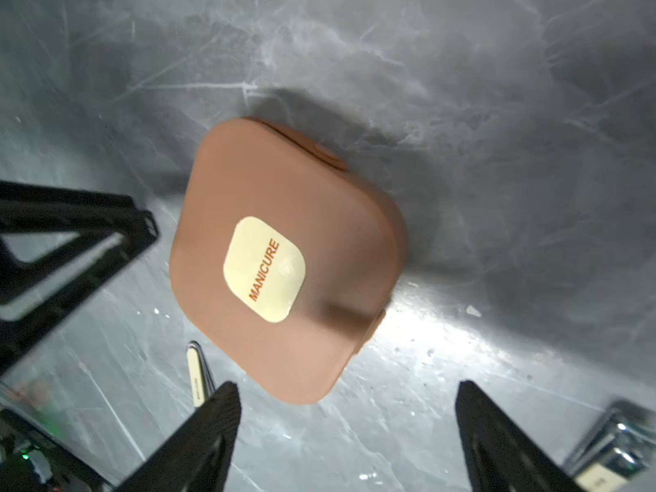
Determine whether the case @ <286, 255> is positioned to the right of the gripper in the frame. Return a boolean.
False
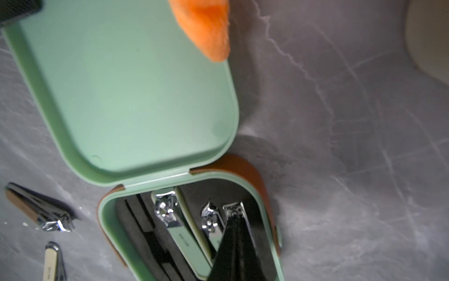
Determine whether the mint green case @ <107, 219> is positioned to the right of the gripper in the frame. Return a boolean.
False
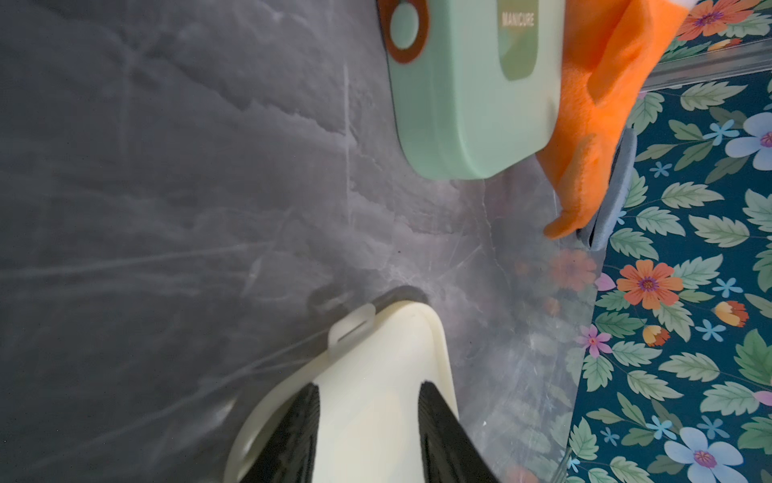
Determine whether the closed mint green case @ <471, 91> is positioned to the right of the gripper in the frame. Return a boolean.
True
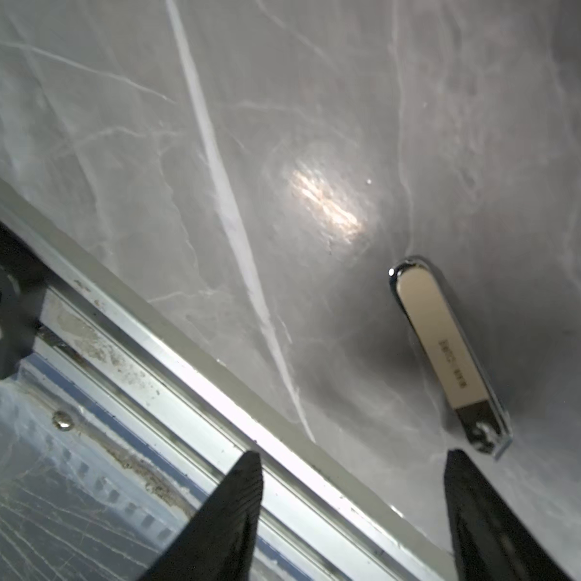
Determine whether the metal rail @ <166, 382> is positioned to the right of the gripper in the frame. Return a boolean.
False
